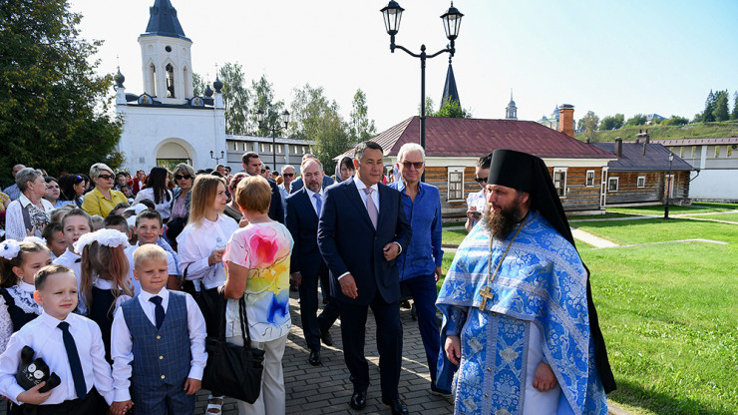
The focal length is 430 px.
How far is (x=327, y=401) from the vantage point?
403cm

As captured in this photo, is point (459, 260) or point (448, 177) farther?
point (448, 177)

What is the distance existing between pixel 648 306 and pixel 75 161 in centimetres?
1953

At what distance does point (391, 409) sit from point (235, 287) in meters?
1.87

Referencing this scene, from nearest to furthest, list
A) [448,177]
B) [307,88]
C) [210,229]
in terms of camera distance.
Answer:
[210,229], [448,177], [307,88]

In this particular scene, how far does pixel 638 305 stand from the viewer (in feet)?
21.9

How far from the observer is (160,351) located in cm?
289

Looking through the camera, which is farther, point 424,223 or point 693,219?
point 693,219

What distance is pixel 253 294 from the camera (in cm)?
312

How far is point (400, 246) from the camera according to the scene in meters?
3.79

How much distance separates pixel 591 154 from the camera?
27.1m

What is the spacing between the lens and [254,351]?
9.91 feet

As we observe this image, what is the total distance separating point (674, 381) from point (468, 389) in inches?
111

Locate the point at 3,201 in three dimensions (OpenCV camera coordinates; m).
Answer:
(-5.43, -0.10, 6.39)

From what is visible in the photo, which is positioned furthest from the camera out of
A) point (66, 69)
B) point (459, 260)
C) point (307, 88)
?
point (307, 88)

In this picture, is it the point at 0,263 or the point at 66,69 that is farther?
the point at 66,69

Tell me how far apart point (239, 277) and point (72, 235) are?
1973 mm

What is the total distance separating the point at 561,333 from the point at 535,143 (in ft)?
85.6

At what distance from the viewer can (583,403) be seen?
90.9 inches

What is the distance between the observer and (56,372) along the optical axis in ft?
8.65

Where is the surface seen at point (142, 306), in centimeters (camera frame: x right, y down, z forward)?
(-154, 67, 292)

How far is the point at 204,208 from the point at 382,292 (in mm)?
1687

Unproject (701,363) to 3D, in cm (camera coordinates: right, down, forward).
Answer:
(350, 164, 453)
